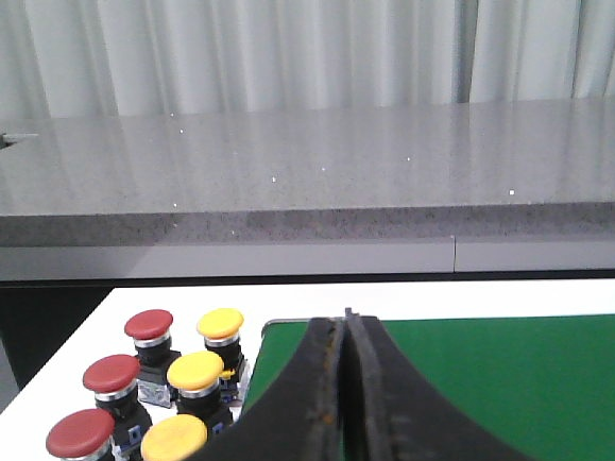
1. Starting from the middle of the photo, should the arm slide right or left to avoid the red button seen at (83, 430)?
right
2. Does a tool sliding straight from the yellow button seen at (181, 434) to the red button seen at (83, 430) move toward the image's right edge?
no
